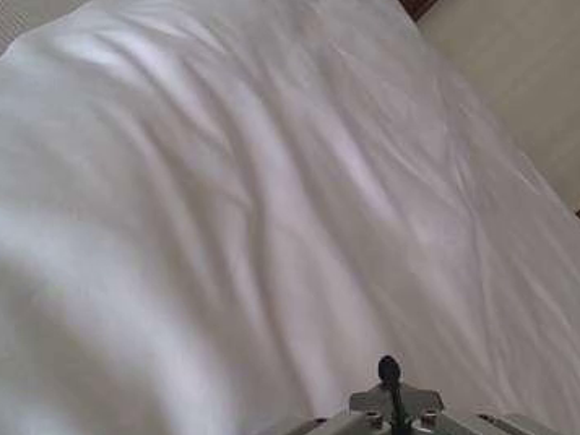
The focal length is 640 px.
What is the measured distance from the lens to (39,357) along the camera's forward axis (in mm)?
170

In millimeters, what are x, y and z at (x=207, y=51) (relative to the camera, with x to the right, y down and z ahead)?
(-49, -99, 398)

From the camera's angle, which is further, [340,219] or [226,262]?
[340,219]

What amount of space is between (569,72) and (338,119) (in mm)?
3288

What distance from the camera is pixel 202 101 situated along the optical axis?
0.342 meters

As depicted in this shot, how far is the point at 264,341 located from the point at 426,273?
0.200 meters

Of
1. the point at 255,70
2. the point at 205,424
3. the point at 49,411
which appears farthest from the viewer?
the point at 255,70

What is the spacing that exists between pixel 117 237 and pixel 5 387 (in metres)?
0.070

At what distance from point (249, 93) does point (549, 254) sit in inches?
22.50

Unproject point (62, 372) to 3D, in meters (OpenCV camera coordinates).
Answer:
(-0.059, 0.041, 0.172)

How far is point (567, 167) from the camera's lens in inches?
140.73

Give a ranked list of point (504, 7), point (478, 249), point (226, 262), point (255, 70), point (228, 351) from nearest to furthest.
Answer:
point (228, 351), point (226, 262), point (255, 70), point (478, 249), point (504, 7)

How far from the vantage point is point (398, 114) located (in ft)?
2.256

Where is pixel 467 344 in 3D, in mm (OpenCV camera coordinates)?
(108, 78, 377)

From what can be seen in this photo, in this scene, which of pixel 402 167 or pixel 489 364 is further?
pixel 402 167

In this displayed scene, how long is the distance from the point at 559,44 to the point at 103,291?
11.658ft

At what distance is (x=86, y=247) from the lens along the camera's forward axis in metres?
0.207

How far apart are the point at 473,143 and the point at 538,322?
44.0 cm

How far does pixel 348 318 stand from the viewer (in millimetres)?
295

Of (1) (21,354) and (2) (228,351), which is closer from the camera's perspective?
(1) (21,354)

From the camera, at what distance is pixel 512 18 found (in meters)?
3.269

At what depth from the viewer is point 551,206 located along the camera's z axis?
1.047 meters

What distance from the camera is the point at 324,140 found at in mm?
452
